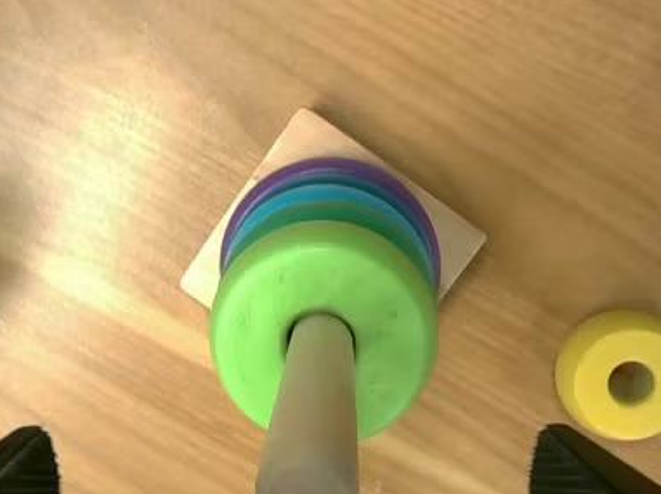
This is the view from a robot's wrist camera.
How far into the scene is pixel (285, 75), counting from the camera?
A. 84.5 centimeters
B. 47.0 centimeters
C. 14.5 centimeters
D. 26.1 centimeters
D.
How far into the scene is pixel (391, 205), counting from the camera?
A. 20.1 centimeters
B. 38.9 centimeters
A.
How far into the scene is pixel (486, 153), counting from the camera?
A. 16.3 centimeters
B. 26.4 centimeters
B.
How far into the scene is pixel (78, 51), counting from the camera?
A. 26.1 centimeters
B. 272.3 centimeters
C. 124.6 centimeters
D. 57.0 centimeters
A.
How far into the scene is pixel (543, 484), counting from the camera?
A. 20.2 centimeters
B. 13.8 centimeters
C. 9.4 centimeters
C.
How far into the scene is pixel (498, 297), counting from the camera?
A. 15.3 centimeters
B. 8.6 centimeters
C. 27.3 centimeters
C.
